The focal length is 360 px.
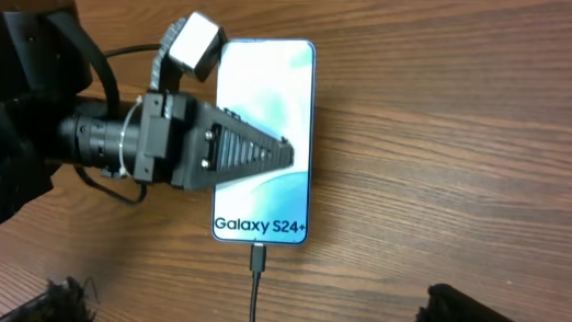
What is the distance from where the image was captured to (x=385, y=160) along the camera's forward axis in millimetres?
358

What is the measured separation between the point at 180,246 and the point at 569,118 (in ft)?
1.306

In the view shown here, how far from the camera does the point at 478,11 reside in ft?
1.206

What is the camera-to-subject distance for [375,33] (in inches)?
15.51

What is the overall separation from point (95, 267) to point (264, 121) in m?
0.312

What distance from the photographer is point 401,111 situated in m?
0.365

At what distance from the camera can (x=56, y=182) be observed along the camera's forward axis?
1.577ft

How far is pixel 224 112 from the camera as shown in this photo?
25.5 centimetres

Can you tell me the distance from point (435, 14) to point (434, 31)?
0.019 m

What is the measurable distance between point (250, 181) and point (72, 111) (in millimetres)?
143

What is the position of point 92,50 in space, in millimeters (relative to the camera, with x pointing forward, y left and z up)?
(232, 130, 74)

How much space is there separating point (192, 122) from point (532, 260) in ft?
0.977

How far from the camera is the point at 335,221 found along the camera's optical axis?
1.172 ft

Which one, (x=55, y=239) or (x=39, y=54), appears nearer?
(x=39, y=54)

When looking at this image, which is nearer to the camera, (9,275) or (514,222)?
(514,222)

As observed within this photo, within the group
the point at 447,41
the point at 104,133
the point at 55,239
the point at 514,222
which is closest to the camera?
the point at 104,133

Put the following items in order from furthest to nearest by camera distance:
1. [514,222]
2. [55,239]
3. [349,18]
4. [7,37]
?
[55,239] → [349,18] → [514,222] → [7,37]

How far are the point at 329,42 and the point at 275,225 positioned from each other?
0.235 m

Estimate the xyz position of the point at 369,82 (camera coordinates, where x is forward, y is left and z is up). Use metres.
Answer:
(0.382, -0.087, 0.082)

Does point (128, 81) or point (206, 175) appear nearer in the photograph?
point (206, 175)

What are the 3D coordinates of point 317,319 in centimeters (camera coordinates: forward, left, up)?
(34.0, -3.0, -15.3)

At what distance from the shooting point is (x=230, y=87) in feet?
0.945

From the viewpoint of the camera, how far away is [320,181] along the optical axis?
371mm
